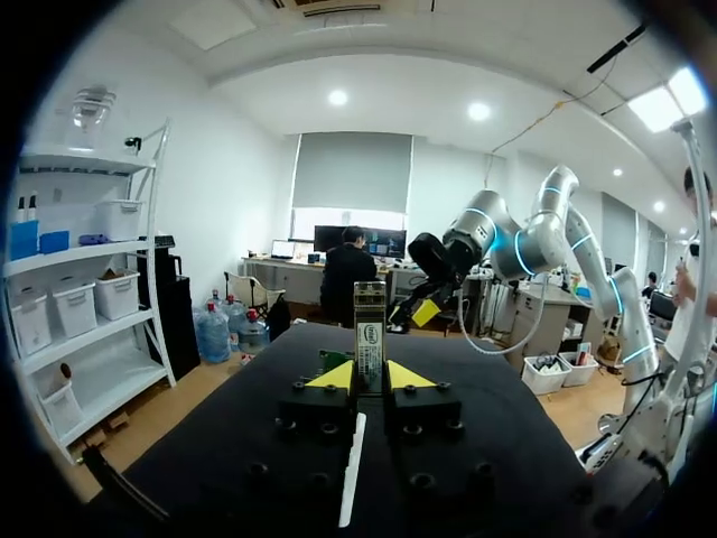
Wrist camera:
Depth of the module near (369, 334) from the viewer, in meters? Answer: 0.114m
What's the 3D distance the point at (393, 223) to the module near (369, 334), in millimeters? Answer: 3056mm
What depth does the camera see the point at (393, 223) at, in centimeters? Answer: 307.2cm
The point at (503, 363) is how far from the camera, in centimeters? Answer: 56.6cm
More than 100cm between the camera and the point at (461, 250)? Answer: nope
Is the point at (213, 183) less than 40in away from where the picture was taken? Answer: nope
